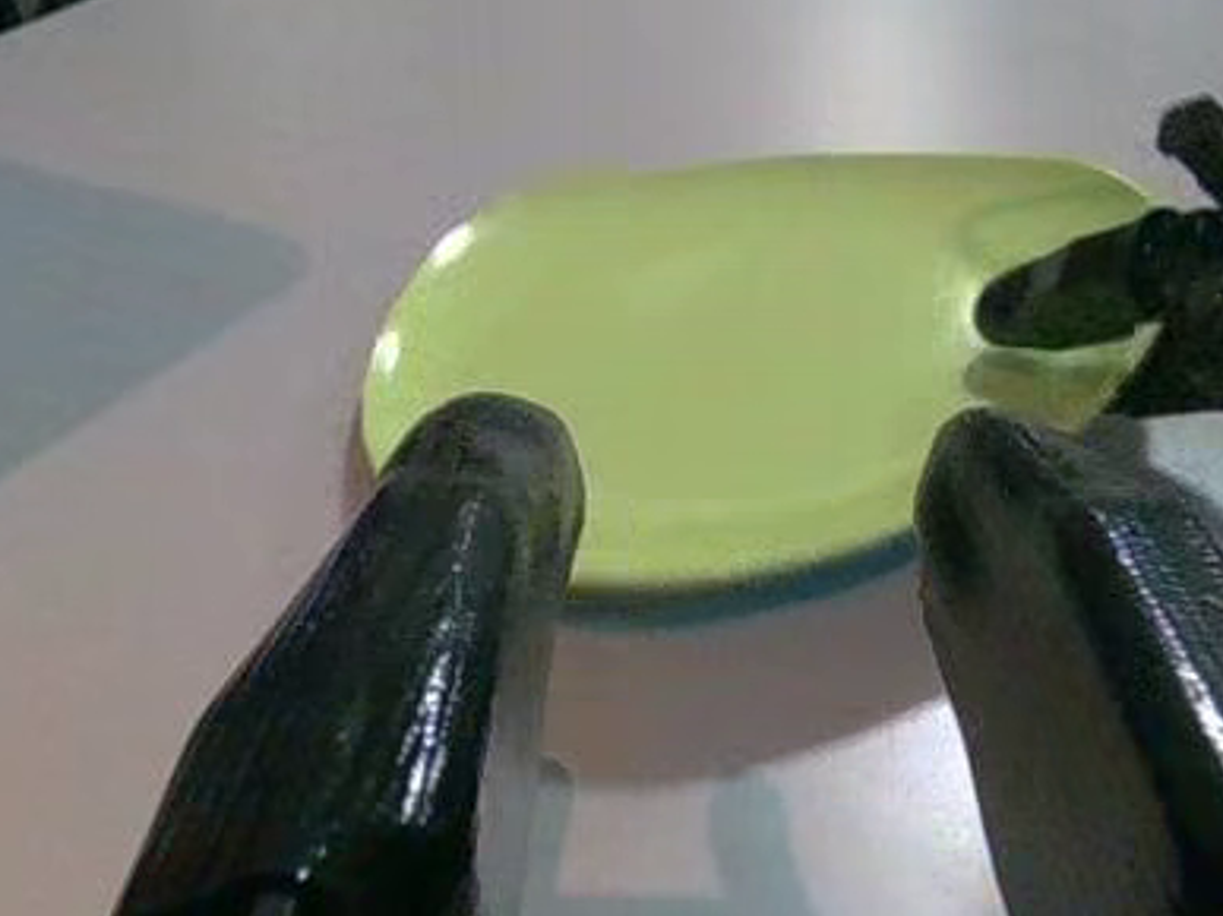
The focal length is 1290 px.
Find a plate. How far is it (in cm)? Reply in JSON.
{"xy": [725, 349], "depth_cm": 36.3}
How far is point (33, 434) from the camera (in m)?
0.372
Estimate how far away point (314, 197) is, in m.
0.482
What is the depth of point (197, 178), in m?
0.511
